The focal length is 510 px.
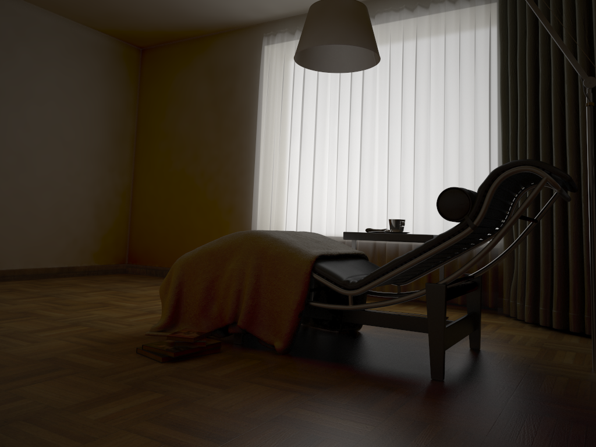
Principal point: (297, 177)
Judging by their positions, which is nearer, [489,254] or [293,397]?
[293,397]

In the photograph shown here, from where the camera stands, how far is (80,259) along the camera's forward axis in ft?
16.5

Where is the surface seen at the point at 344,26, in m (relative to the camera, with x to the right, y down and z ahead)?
(0.23, -0.73, 2.50)

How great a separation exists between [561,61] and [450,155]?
3.29ft

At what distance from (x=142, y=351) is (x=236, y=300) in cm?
45

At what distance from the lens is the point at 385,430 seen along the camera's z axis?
4.46 feet

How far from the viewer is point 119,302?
3.40 meters

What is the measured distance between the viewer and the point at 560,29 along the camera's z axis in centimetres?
305

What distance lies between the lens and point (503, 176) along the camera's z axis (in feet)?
5.98

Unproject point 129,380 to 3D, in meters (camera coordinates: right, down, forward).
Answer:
(-0.56, 0.68, 1.72)

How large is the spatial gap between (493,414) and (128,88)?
5012mm

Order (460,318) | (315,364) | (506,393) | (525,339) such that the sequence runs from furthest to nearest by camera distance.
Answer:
1. (525,339)
2. (460,318)
3. (315,364)
4. (506,393)

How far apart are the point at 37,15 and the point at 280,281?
3901mm

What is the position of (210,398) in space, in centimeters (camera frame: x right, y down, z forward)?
(-27, 67, 157)

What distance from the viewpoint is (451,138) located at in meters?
3.78

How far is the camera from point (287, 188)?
14.7ft

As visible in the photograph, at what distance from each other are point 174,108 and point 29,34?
1.47 metres

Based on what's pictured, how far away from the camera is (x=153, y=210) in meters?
5.38

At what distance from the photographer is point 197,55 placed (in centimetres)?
529

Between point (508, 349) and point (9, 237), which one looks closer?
point (508, 349)

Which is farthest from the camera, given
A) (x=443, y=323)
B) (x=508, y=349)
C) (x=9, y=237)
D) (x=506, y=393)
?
(x=9, y=237)

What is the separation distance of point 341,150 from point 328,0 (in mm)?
1789

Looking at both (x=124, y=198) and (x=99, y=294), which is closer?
(x=99, y=294)
